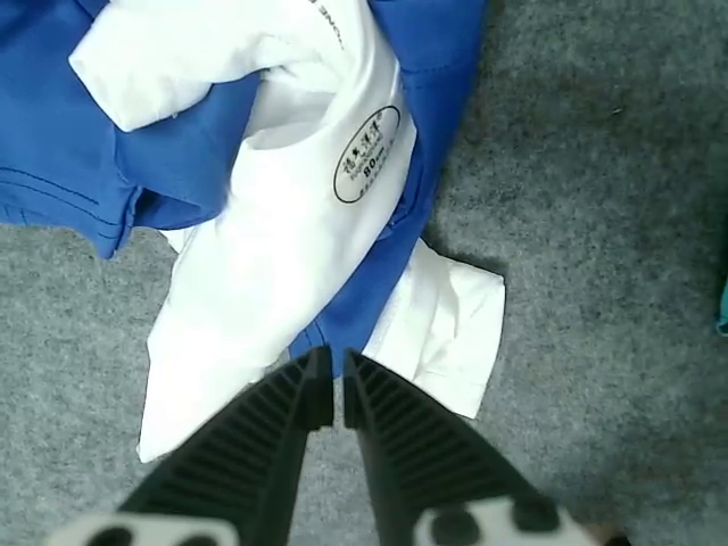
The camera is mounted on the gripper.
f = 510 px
Question: Checking: how far is the spot at pixel (205, 307) from my camera right now? (Unit: m) Reply in plain English.
Answer: Depth: 0.179 metres.

Question: how much further back is the spot at pixel (408, 325) compared to the spot at pixel (349, 231)
(Unit: m) Reply in plain English.
Answer: That's about 0.037 metres.

Question: Can you tell how far the spot at pixel (660, 60) is from the camera? (Unit: m) Reply in plain English.
Answer: Depth: 0.205 metres.

Question: Which one is more in the foreground, the spot at pixel (421, 156) or the spot at pixel (684, 339)? Reply in plain English.
Answer: Closer: the spot at pixel (421, 156)

Question: does the camera sit more than 0.13 metres from the spot at pixel (602, 24)
Answer: Yes.

Question: How far is it from the spot at pixel (660, 60) over to the spot at pixel (421, 156)? (Unit: m) Reply in plain English.
Answer: They're about 0.119 metres apart.

